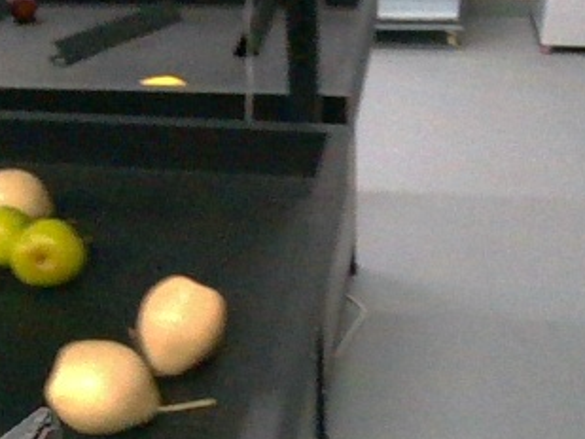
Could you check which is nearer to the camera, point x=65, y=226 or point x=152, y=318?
Looks like point x=152, y=318.

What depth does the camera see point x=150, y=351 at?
72.3cm.

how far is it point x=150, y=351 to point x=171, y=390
Around 4.4cm, point to point.

